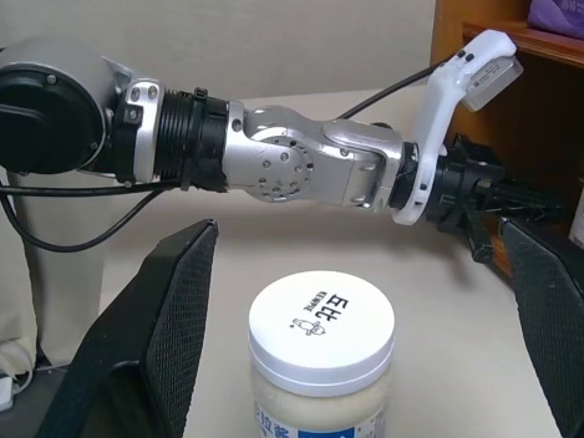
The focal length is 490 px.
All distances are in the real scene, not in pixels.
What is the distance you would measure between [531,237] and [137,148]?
23.8cm

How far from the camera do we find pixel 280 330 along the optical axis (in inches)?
6.99

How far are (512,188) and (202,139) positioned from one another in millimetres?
206

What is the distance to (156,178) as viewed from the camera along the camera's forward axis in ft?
1.058

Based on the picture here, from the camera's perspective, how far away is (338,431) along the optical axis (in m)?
0.177

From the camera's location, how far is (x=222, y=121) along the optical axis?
0.980 ft

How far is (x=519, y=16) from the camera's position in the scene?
1.177 ft

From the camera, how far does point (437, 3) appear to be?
352 mm

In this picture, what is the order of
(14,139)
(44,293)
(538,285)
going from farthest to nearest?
(44,293) → (14,139) → (538,285)

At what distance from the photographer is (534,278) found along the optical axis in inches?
3.54

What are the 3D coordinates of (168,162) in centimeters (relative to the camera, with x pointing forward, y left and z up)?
(29.8, 7.3, 3.4)

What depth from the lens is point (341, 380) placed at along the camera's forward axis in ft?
0.547

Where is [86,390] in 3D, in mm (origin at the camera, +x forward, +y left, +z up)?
(65, 26, -22)

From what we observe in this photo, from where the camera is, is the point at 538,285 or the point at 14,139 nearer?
the point at 538,285

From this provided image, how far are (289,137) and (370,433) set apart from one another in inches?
6.90

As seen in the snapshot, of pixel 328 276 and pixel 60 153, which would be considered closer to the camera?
pixel 328 276

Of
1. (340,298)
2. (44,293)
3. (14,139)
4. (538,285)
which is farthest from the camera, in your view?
(44,293)

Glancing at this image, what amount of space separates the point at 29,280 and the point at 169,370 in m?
1.153

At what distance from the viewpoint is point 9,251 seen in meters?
1.048

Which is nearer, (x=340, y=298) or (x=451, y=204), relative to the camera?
(x=340, y=298)

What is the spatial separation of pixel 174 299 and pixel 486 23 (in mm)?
350

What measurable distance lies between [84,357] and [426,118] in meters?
0.281

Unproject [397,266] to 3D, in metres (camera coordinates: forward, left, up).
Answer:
(0.380, -0.082, -0.037)
